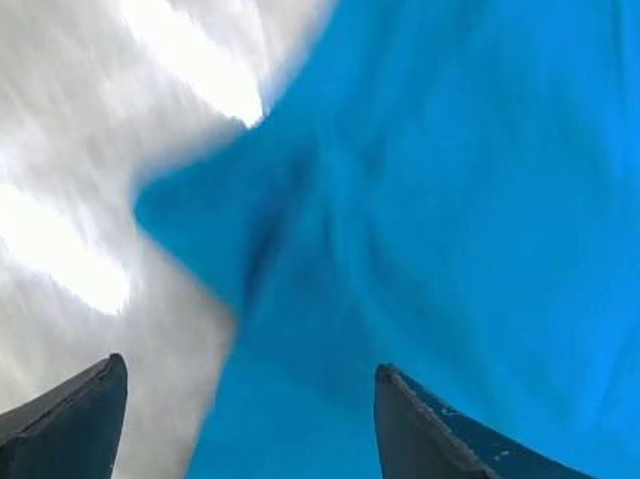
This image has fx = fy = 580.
| the fabric at x=486, y=197 depth value | 24.0 cm |
| TCP lateral offset to the fabric at x=486, y=197 | right by 9.5 cm |
